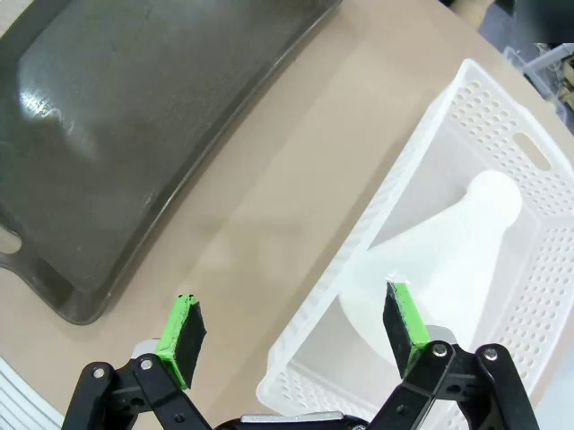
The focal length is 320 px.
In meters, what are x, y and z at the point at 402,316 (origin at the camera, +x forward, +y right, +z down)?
(0.108, 0.041, 0.034)

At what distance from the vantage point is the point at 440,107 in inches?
8.11

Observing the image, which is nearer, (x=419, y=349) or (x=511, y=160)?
(x=419, y=349)

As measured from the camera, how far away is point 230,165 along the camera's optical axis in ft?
0.824

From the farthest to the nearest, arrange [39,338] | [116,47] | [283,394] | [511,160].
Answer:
[511,160] > [116,47] > [39,338] > [283,394]

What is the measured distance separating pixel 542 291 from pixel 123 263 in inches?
14.90

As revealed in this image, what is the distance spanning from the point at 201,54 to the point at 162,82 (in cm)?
4.2

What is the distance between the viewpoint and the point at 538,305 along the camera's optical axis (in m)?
0.238

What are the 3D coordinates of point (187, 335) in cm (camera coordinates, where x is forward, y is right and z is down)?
(11.6, -3.9, 4.3)

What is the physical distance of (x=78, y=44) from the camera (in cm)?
23.5

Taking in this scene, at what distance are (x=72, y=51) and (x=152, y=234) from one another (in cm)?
20.4

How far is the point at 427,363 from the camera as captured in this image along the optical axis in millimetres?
83

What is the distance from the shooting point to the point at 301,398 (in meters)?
0.199

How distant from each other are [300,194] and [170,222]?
0.343 feet

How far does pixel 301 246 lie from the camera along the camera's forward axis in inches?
9.98

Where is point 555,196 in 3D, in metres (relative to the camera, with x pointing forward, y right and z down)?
(0.252, 0.275, -0.027)

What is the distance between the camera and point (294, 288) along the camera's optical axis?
0.251 m

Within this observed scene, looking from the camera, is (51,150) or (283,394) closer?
(283,394)

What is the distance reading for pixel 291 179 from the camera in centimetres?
25.7

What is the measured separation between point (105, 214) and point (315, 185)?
0.171 meters

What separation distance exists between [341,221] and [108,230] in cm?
18.7

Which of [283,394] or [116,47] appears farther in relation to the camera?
[116,47]

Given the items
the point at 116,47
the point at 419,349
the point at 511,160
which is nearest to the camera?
the point at 419,349
